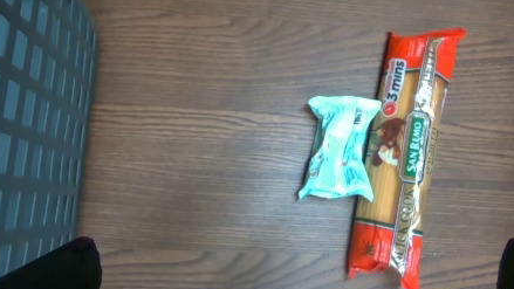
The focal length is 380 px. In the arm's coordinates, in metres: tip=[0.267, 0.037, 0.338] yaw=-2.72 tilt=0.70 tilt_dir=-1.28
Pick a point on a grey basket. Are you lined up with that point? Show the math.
Grey basket: at (8, 57)
Where the gripper would land if lowered vertically: (258, 225)
Gap right in the picture ~ -0.180 m
Gap up in the picture ~ 0.112 m
Picture right, in the arm's axes = (cos(yaw), sin(yaw)) = (cos(-2.72), sin(-2.72)) = (-0.912, -0.409)
Picture up, in the arm's axes = (-sin(yaw), cos(yaw)) = (0.409, -0.912)
Move = gap right * picture right + gap up * picture up = -0.180 * (-0.912, -0.409) + 0.112 * (0.409, -0.912) = (0.210, -0.029) m
Goal = tip + move = (0.267, 0.037) + (0.210, -0.029) = (0.477, 0.008) m
Distance to move = sqrt(0.210**2 + (-0.029)**2) = 0.212 m
Lined up (within 0.02 m)? 0.212 >= 0.02, so no
